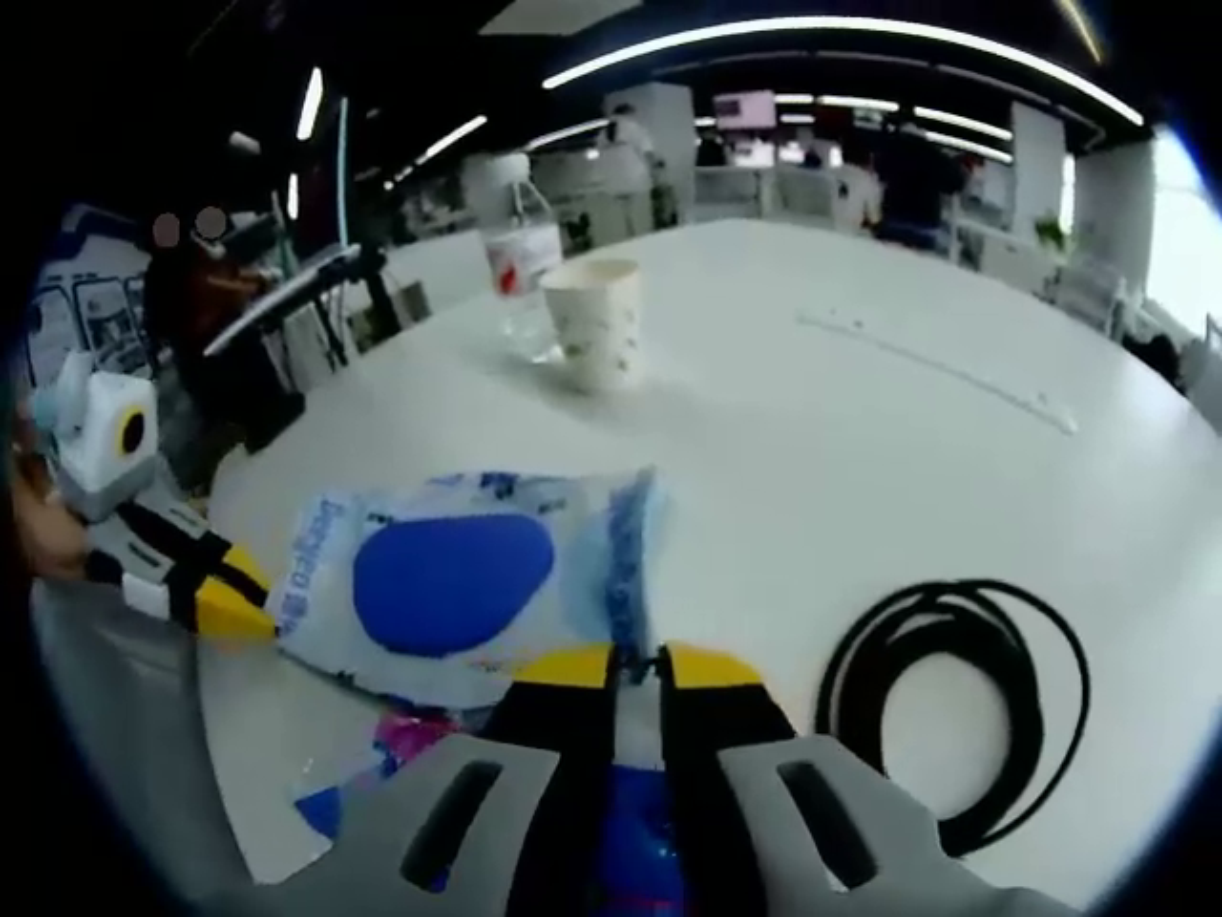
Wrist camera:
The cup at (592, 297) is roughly 0.05 m across.
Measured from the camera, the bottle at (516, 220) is 0.25 m away.
